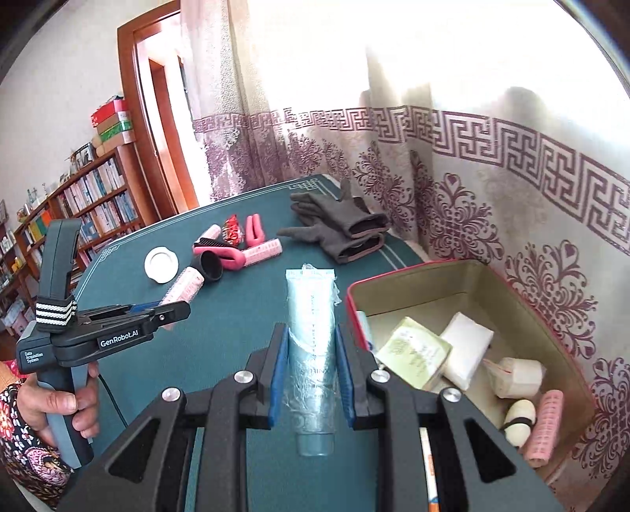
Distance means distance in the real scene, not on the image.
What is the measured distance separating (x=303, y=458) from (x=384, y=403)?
15.5cm

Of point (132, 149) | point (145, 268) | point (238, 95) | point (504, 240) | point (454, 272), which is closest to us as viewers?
point (504, 240)

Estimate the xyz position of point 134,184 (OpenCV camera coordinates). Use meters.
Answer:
(-1.128, -0.537, 1.170)

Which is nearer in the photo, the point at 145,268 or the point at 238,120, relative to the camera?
the point at 145,268

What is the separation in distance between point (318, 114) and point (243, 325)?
591 millimetres

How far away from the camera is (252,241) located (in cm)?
41.1

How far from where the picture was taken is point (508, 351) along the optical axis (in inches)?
7.44

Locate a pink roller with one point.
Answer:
(545, 425)

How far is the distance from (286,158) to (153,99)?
1430mm

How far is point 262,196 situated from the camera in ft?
2.043

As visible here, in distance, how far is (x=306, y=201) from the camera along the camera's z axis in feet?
1.473

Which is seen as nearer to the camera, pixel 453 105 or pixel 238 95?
pixel 453 105

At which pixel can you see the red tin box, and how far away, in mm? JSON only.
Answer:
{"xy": [433, 284], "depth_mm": 263}

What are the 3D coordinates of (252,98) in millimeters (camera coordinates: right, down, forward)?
(-172, -508, 573)

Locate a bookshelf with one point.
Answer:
[91,201]

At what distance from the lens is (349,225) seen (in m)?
0.350

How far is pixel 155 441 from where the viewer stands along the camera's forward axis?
44 millimetres

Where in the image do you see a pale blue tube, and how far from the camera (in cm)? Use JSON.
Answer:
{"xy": [311, 355], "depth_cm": 11.2}

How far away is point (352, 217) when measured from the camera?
37.1cm

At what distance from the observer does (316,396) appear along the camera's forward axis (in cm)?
10.5

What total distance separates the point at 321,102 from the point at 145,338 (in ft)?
2.202
